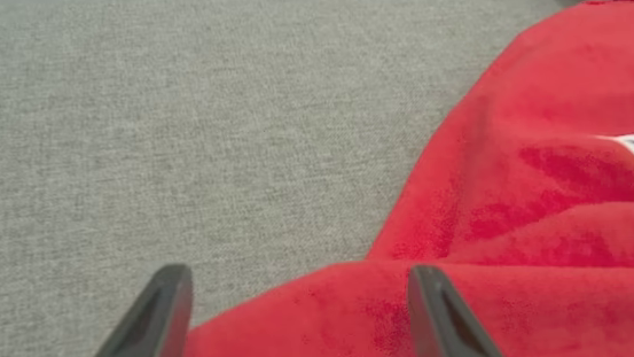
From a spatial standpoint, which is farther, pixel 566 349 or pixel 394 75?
pixel 394 75

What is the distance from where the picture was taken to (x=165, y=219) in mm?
157

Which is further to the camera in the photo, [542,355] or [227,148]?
[227,148]

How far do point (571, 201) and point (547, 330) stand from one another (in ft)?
0.127

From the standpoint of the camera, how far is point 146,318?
0.287ft

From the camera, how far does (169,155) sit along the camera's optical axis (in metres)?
0.176

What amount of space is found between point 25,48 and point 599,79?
198 millimetres

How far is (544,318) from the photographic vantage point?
0.379 feet

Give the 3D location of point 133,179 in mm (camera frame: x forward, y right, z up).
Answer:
(167, -55, 0)

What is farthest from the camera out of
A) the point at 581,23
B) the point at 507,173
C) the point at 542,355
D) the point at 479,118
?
the point at 581,23

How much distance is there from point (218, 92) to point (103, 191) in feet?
0.188

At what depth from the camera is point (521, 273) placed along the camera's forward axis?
0.390 ft

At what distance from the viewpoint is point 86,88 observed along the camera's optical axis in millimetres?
198

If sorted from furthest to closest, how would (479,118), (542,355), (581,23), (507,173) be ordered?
1. (581,23)
2. (479,118)
3. (507,173)
4. (542,355)

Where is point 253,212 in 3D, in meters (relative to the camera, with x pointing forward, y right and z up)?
(0.162, -0.018, -0.010)

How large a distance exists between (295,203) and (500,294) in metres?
0.068

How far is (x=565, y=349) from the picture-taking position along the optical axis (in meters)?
0.114

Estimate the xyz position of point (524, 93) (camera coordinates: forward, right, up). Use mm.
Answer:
(163, 57, 23)

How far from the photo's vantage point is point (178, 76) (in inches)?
8.13

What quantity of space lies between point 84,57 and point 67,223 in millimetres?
84

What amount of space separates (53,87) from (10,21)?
5.9 cm

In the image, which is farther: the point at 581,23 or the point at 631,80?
the point at 581,23

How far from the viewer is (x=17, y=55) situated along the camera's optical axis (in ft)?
0.693
